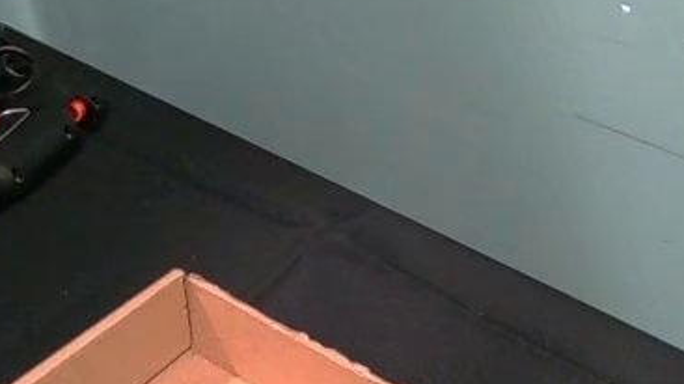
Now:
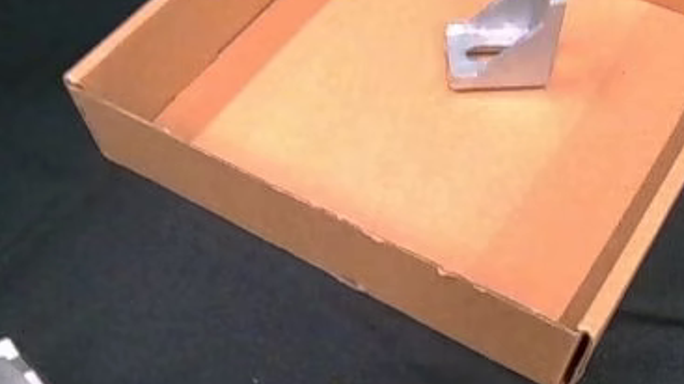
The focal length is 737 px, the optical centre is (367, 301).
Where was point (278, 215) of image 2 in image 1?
out of view
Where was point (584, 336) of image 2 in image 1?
out of view
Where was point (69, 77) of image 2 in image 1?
out of view
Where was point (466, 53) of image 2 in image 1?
out of view
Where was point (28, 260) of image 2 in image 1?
out of view
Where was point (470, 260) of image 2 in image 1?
out of view
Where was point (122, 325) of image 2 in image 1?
out of view
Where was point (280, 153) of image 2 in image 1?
out of view
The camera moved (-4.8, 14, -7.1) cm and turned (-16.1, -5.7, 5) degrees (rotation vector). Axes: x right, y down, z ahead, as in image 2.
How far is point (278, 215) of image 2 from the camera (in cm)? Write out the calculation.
In image 1: out of view, so can't triangulate
Depth by eye ≈ 24.7 cm
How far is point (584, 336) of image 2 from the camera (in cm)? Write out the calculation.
In image 1: out of view, so can't triangulate
Depth by eye ≈ 20.5 cm
